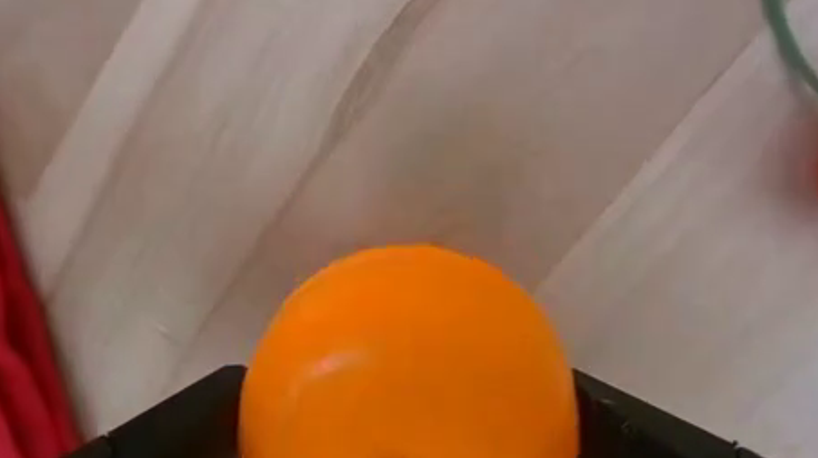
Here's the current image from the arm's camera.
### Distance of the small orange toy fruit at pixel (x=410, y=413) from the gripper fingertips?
37 millimeters.

